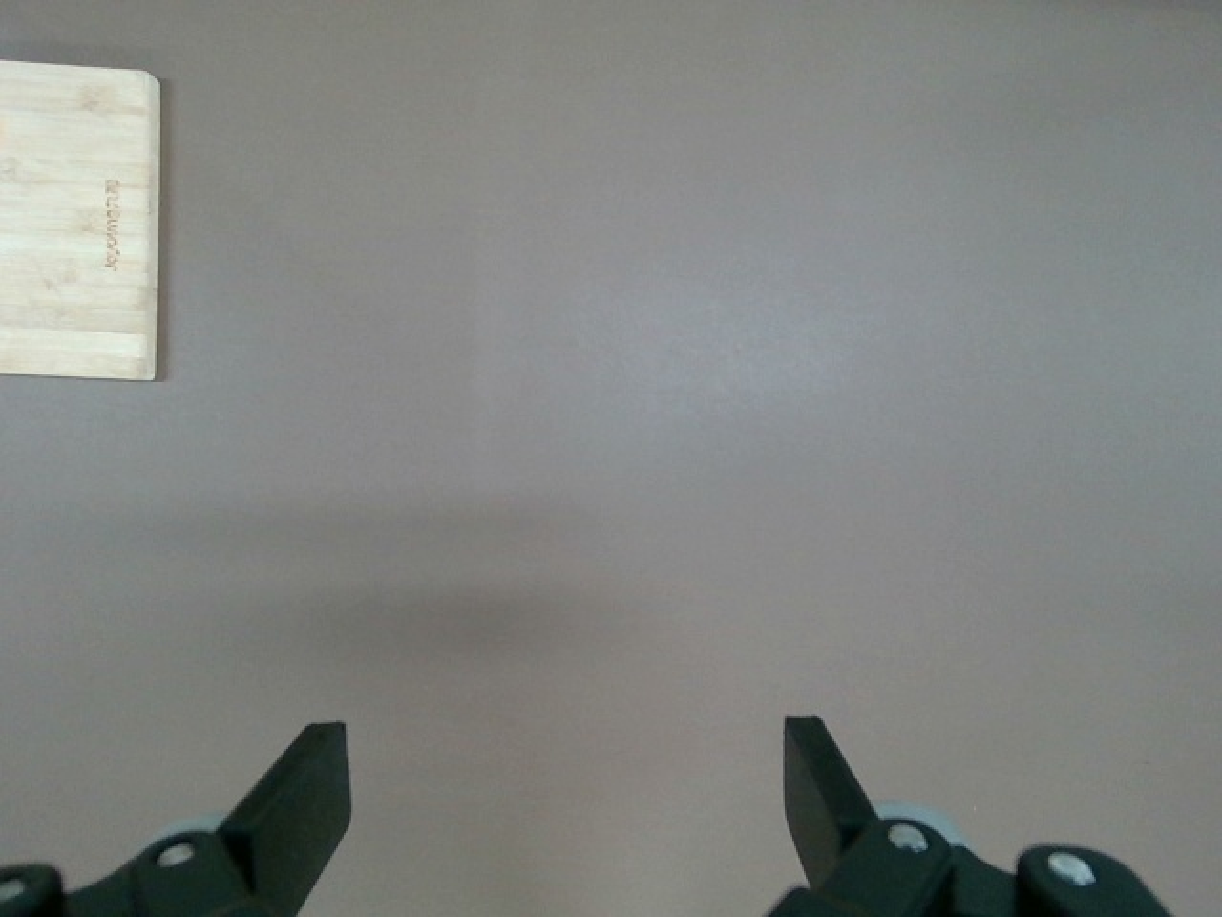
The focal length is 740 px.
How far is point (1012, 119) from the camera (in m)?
0.60
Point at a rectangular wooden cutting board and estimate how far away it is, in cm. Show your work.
Location: (79, 125)
Edges: (80, 67), (80, 375)
Span in the image = 375 - 67 = 308 px
True span ~ 23.8 cm
Depth = focal length * true span / span in the image = 740 * 23.8 / 308 = 57.2 cm
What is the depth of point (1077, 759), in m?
0.63
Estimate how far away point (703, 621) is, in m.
0.62
